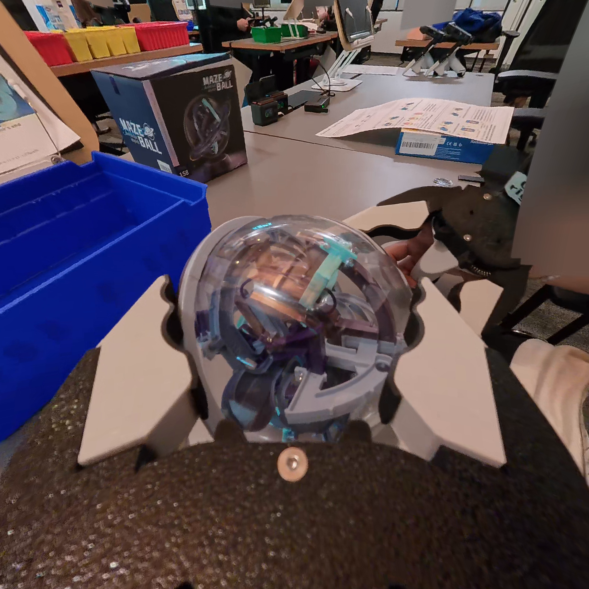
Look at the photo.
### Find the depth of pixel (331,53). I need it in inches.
126.8 in

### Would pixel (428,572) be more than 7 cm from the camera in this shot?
no

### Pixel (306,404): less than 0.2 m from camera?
yes

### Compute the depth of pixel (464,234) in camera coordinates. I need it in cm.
19.3 cm

